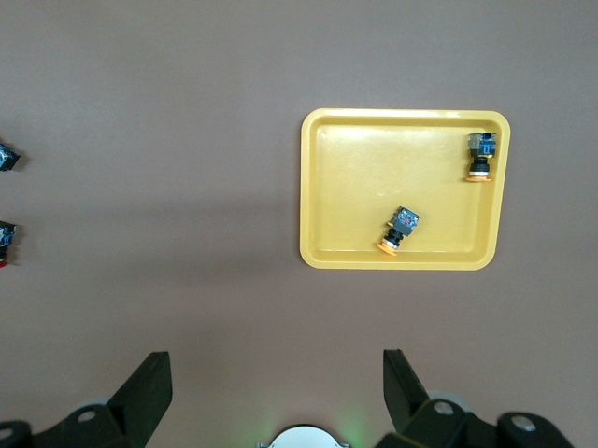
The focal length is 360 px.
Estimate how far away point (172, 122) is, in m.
0.594
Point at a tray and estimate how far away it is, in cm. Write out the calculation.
Position in the image: (355, 188)
Endpoints: (300, 188), (503, 191)
Size in the image = sqrt((503 - 300)**2 + (191 - 188)**2) = 203 px
Physical size ~ 33.6 cm
Distance from the camera = focal length * physical size / size in the image = 360 * 33.6 / 203 = 59.6 cm
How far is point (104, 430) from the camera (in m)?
0.096
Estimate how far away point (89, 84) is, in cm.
58.2
